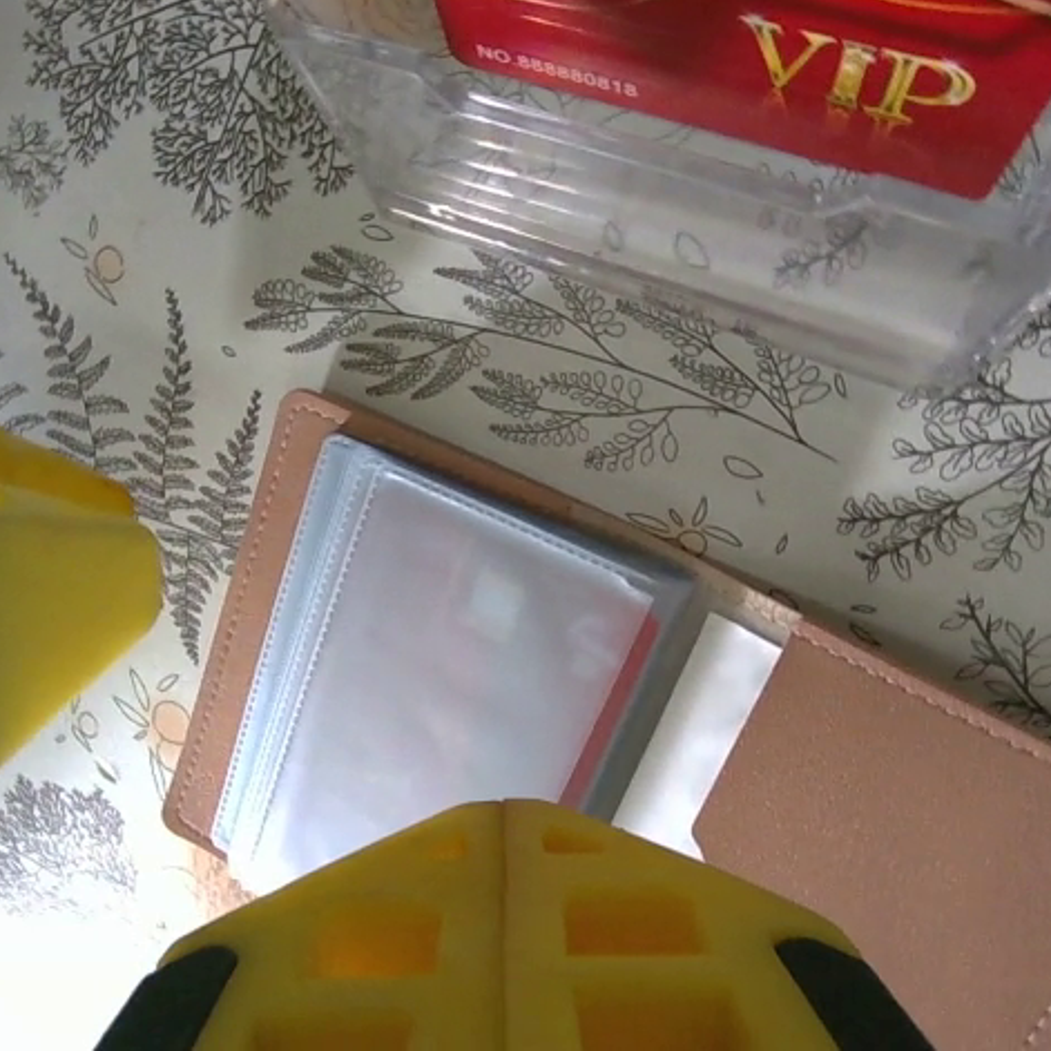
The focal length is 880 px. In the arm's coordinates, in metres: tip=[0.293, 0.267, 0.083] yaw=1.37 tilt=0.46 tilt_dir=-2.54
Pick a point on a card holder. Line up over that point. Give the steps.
Card holder: pixel (442, 695)
Going straight down, the gripper lands at: (609, 692)
Offset right in the picture ≈ -0.030 m
Offset up in the picture ≈ -0.003 m
Picture right, in the arm's axes = (cos(yaw), sin(yaw)) = (cos(1.37), sin(1.37)) = (0.199, 0.980)
Picture up, in the arm's axes = (-sin(yaw), cos(yaw)) = (-0.980, 0.199)
Move = offset right × picture right + offset up × picture up = -0.030 × (0.199, 0.980) + (-0.003) × (-0.980, 0.199) = (-0.003, -0.030) m
Target = tip + move = (0.293, 0.267) + (-0.003, -0.030) = (0.290, 0.237) m
Distance to move = √((-0.003)² + (-0.030)²) = 0.030 m
Lined up before the move (within 0.02 m)? 0.030 ≥ 0.02, so no
